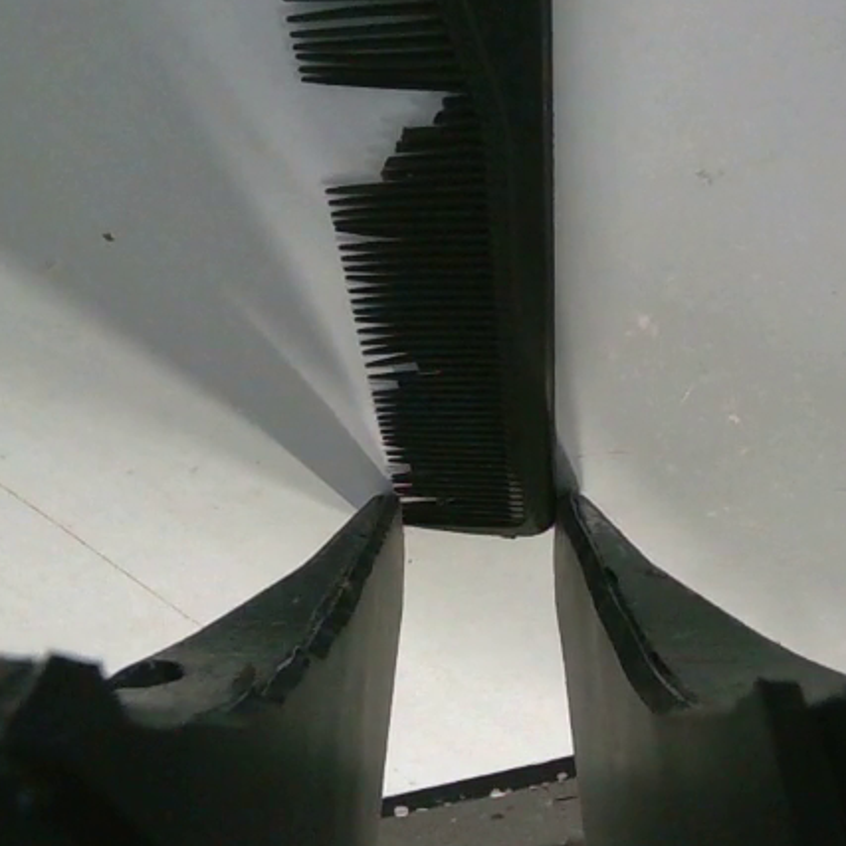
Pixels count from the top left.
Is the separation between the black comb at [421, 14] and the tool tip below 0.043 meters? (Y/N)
N
